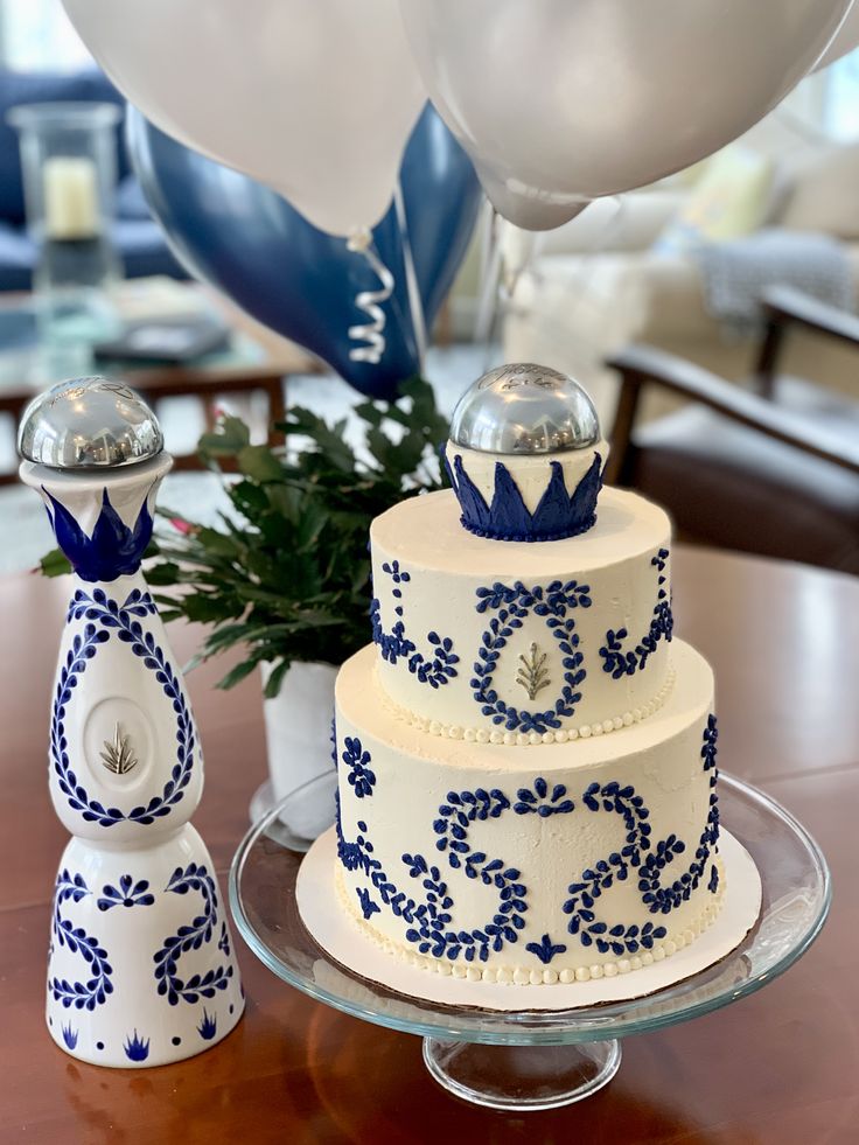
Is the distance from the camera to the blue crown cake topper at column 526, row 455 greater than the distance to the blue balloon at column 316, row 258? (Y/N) N
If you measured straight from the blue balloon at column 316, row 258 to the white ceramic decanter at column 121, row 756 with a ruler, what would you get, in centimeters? My estimate is 45.6 cm.
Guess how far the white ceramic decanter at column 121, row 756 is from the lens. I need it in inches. The white ceramic decanter at column 121, row 756 sits about 44.9 in away.
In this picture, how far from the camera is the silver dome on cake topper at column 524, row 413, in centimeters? 109.3 cm from the camera.
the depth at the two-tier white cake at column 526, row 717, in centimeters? It's roughly 110.2 cm from the lens.
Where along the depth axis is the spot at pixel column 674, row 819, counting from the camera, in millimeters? About 1128 mm.
